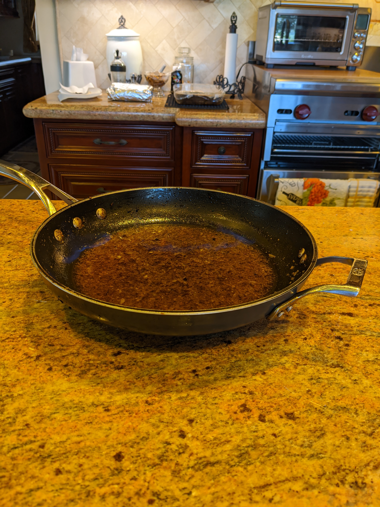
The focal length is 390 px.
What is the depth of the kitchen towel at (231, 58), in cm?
207.7
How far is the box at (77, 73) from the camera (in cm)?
207.3
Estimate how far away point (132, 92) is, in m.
1.906
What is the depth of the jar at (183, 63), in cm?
211.7
